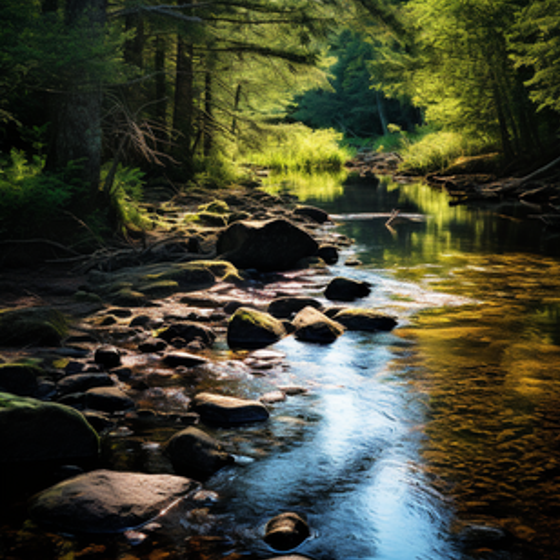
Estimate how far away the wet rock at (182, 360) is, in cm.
541.0
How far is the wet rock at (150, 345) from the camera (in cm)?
574.2
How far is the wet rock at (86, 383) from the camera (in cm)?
472.3
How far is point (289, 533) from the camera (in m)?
3.062
